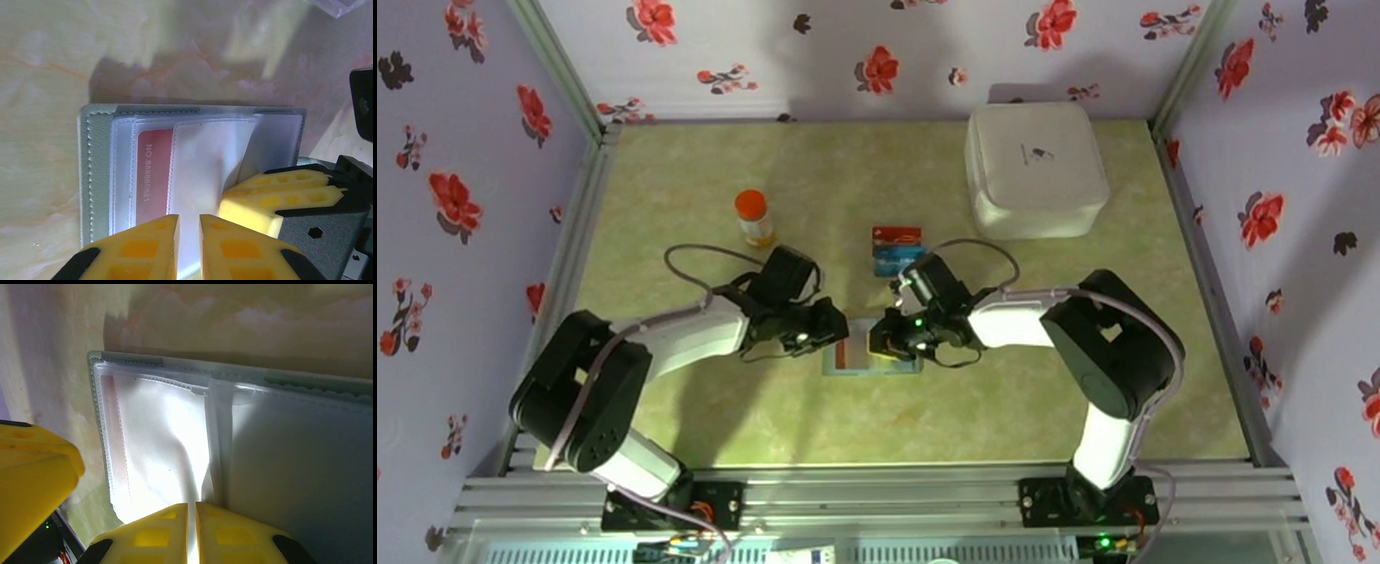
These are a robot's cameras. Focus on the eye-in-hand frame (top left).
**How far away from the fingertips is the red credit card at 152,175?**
2.3 centimetres away.

